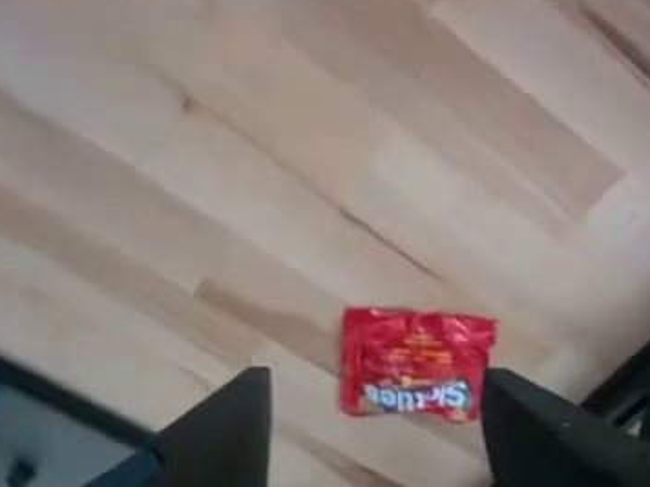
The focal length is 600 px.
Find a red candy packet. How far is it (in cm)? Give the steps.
Location: (415, 351)
Edges: (415, 411), (420, 312)
Apparent span = √((420 - 415)² + (411 - 312)²) = 99 px
Real span ≈ 5.6 cm
Depth = focal length × real span / apparent span = 600 × 5.6 / 99 = 33.9 cm
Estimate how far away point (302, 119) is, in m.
0.273
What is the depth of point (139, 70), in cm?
26.4
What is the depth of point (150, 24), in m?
0.255
